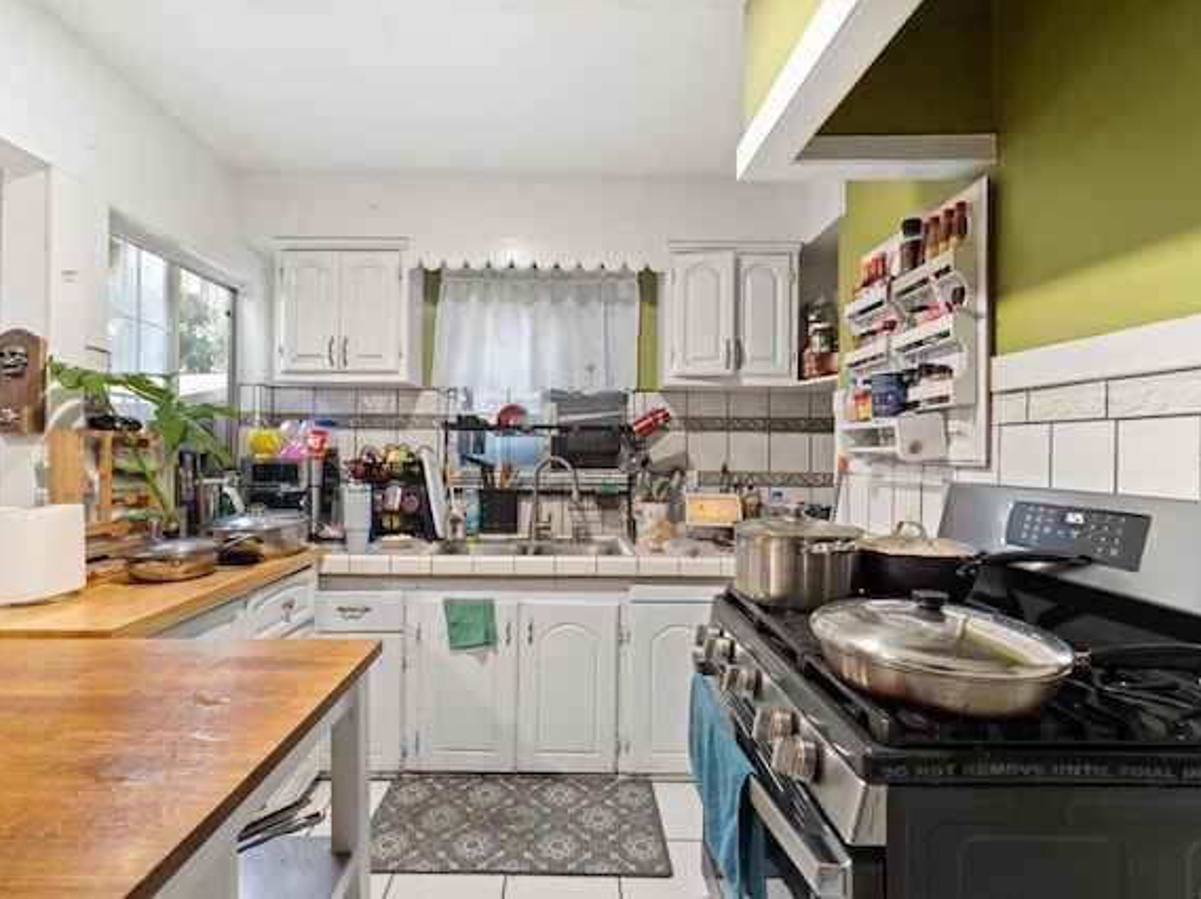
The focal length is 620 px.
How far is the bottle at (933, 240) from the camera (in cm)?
166.1
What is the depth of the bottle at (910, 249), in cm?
173.5
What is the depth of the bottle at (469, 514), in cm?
295.6
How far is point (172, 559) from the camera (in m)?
1.862
